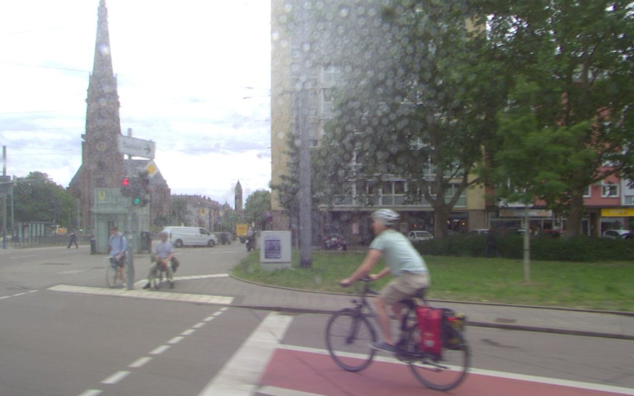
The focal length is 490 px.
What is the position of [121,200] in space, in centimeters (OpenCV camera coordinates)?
(-1311, 16, 3238)

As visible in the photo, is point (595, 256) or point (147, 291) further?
point (595, 256)

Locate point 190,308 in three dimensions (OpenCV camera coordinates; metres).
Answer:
(-2.86, 2.40, 10.80)

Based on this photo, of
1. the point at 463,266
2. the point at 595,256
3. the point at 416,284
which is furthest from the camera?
the point at 595,256

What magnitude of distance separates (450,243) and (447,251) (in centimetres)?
53

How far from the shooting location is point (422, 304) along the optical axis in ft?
16.1

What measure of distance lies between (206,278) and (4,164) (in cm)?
3815

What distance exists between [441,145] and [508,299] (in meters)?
22.6

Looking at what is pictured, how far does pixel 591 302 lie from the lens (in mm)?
10887

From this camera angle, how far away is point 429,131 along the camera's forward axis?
39.6 metres

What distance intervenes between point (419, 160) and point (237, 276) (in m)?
21.3

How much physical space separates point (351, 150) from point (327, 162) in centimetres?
217

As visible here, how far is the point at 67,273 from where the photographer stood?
18575mm

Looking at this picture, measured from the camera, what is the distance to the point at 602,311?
31.0 feet

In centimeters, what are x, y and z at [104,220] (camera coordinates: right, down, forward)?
(-1423, 142, 3216)

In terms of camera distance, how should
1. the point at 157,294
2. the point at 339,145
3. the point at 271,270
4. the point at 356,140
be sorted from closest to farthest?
1. the point at 157,294
2. the point at 271,270
3. the point at 356,140
4. the point at 339,145

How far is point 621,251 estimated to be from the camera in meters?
24.9

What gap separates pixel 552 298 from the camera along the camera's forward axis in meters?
11.3

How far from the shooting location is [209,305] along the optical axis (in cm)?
1143

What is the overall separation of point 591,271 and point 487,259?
24.3ft

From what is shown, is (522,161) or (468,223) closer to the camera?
(522,161)

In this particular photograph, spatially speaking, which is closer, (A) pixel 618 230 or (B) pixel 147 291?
(B) pixel 147 291

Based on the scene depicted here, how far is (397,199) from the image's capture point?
45.0 metres
